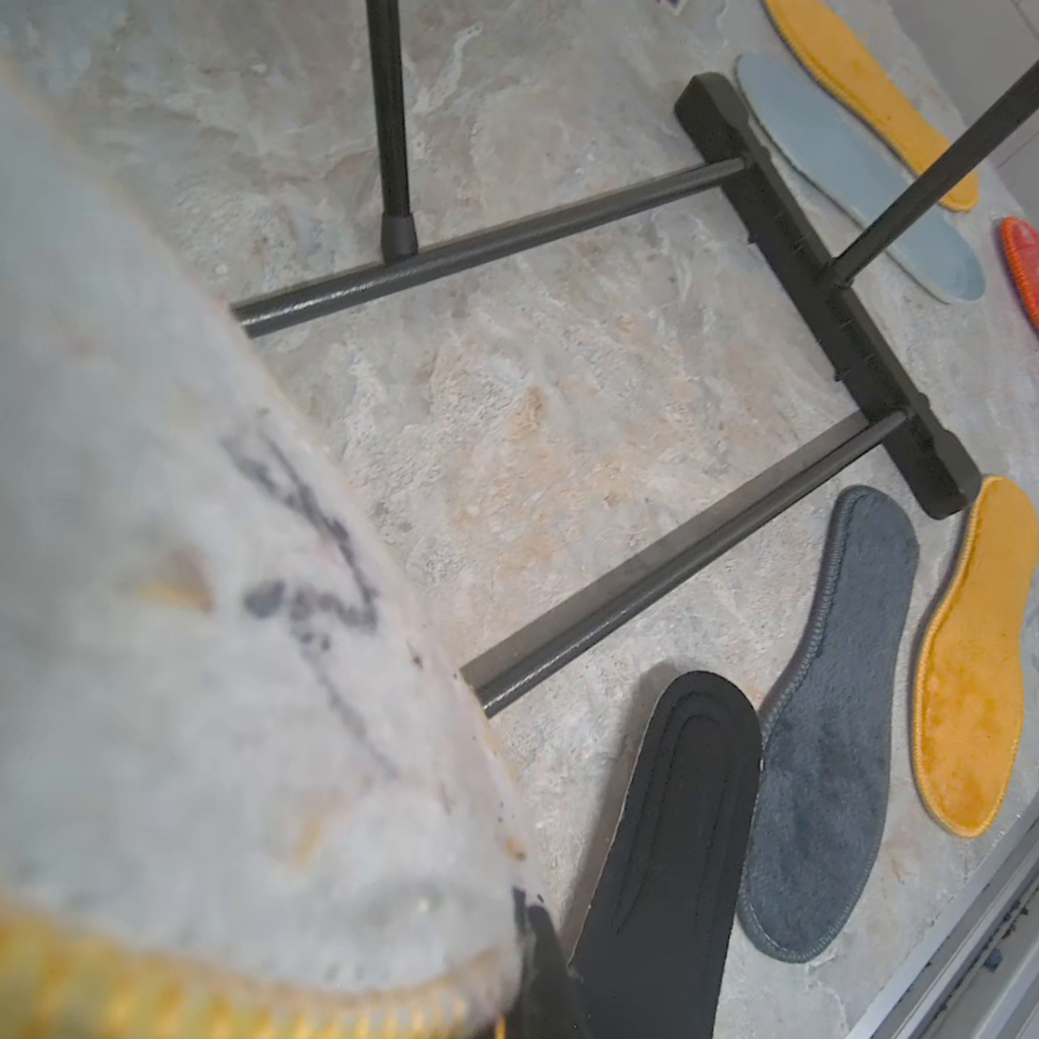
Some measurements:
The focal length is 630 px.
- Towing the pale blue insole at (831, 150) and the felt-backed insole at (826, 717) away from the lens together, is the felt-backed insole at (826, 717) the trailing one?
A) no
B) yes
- B
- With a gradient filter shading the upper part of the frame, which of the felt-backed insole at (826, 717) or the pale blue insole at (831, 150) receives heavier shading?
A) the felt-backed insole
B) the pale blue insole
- B
